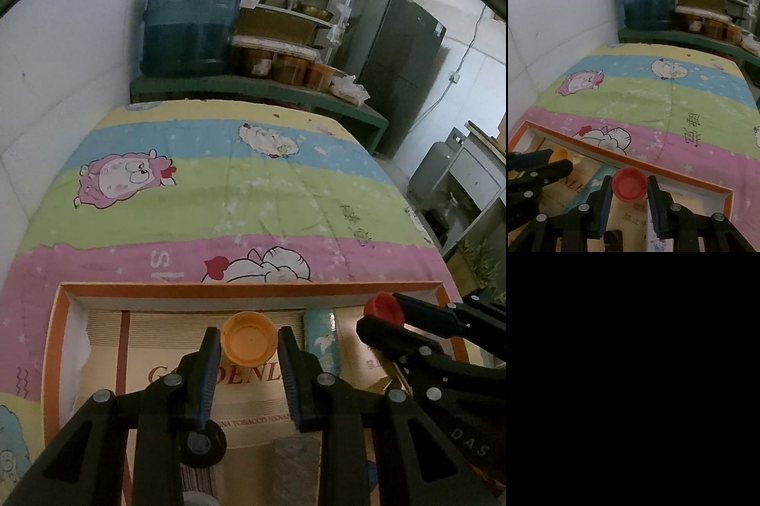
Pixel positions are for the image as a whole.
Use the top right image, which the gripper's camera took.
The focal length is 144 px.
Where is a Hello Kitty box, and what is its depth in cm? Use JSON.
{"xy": [657, 250], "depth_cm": 10.2}
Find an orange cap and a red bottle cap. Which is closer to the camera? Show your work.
Orange cap: at (561, 155), depth ≈ 15.4 cm
Red bottle cap: at (629, 187), depth ≈ 11.4 cm
Comparison: 11.4 < 15.4
Answer: red bottle cap
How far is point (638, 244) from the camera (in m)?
0.116
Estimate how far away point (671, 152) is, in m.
0.175
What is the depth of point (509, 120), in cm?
23.7
